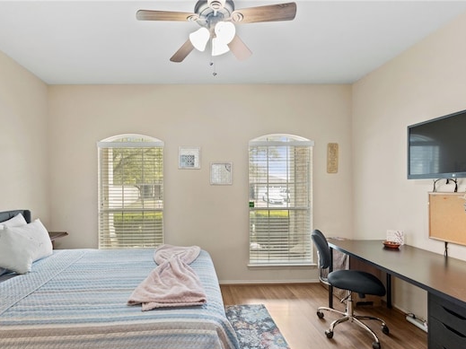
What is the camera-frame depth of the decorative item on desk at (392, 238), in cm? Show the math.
Edge pixels: (383, 242), (404, 242)
Physical span across the line of sight ≈ 22.7 cm
Apparent span = 404 − 383 = 21 px
Focal length ≈ 260 px
Distance from the camera = focal length × physical span / apparent span = 260 × 22.7 / 21 = 281.0 cm
